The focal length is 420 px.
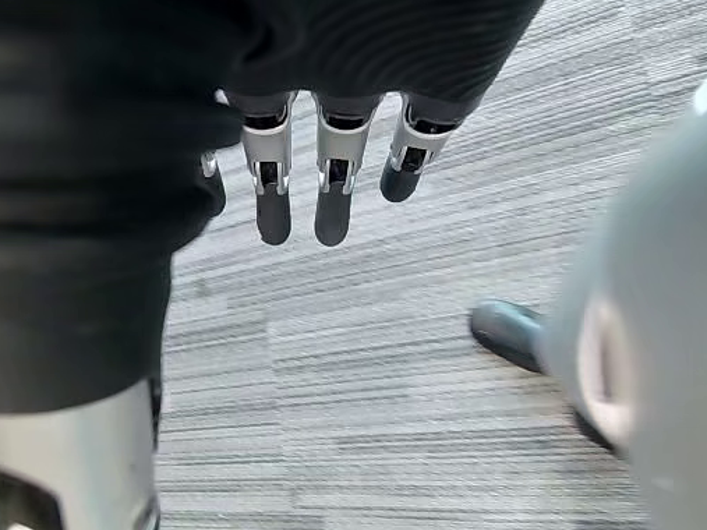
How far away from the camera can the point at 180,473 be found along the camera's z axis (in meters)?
0.683

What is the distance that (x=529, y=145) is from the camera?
1.774 feet

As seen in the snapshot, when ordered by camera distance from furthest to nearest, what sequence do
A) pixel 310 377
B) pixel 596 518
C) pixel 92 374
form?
1. pixel 310 377
2. pixel 596 518
3. pixel 92 374

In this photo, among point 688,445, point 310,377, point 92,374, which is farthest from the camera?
point 310,377

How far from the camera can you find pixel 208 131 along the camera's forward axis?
0.049m

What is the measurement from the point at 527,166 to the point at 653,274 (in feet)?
1.307

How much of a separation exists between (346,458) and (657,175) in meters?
0.535

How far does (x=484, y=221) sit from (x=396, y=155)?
425 mm

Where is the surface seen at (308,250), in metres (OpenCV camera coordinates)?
(-0.067, -0.023, 0.625)

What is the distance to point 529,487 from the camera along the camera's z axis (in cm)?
52.3

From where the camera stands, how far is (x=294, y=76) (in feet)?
0.214

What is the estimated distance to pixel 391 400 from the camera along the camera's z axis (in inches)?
22.71

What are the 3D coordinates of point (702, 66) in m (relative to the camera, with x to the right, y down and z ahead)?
(0.379, -0.218, 0.495)

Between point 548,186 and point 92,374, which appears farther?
point 548,186

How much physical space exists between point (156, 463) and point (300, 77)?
0.809 metres

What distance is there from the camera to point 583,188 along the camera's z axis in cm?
52.1

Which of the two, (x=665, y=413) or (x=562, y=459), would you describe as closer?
(x=665, y=413)

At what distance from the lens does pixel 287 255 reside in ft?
2.089

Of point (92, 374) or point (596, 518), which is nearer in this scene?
point (92, 374)

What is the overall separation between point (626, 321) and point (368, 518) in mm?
511

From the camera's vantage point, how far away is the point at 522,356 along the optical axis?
0.501 meters

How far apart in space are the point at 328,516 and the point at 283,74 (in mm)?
658

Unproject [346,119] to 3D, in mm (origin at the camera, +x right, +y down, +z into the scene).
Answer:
(-2, -41, 119)
